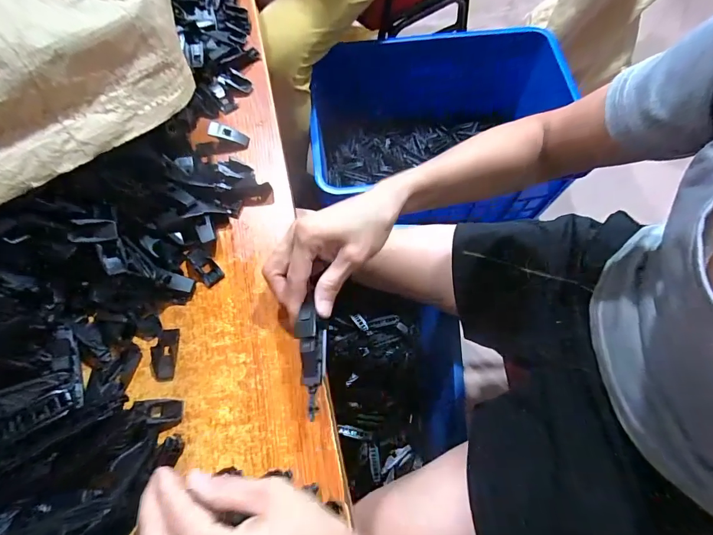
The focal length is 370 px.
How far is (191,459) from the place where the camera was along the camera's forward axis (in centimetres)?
29.6

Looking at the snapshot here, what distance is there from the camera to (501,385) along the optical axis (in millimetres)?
890

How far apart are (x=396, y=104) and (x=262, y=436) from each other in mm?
928

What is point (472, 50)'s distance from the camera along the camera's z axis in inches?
36.57

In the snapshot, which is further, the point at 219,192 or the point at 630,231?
the point at 630,231

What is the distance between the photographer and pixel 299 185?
105.8 centimetres

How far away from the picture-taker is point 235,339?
0.330 metres

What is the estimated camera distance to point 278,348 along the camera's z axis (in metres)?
0.327

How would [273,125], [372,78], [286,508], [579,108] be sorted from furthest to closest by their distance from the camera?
[372,78] > [273,125] > [579,108] > [286,508]

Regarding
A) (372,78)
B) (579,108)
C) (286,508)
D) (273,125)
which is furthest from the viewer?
(372,78)

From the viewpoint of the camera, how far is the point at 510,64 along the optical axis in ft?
3.157

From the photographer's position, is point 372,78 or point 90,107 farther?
point 372,78

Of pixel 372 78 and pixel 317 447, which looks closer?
pixel 317 447

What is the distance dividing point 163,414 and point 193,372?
0.126 feet

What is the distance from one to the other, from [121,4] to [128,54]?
0.033 meters

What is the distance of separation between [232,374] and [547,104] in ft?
3.653

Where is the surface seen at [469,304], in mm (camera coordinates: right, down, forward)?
(159, 53, 525)

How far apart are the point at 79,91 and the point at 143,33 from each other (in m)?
0.070

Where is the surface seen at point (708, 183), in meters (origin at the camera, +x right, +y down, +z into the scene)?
(0.213, -0.051, 0.226)

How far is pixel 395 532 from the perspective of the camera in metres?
0.399

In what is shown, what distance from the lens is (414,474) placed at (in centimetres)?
46.5

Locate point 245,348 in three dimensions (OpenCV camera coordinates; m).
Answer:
(-0.097, 0.071, 0.327)

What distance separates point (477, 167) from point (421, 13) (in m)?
0.778
